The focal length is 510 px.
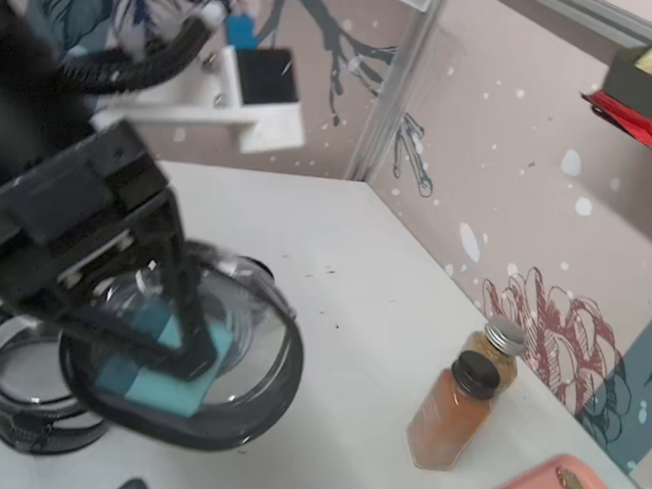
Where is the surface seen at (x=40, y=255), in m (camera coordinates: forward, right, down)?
(0.193, -0.095, 0.003)

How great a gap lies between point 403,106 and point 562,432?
0.577m

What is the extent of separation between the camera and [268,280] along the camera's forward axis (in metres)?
0.290

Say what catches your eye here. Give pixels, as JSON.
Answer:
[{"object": "clear case", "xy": [264, 395]}]

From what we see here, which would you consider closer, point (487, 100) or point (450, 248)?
point (487, 100)

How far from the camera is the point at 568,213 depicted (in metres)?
0.670

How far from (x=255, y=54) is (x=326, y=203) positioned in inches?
23.05

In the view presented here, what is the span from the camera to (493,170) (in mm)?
768

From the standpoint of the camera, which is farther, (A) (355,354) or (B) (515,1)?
(B) (515,1)

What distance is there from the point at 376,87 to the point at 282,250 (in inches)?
15.17

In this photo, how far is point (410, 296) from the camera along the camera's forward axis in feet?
2.296

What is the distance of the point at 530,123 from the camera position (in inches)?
28.13

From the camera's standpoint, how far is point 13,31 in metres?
0.201

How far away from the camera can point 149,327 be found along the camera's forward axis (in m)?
0.238

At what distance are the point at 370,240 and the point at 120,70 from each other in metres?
0.594

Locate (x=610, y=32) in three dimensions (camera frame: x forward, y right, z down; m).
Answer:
(0.581, 0.362, -0.252)

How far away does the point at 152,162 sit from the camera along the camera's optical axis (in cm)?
20.5

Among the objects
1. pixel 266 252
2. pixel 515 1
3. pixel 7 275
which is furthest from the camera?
pixel 515 1
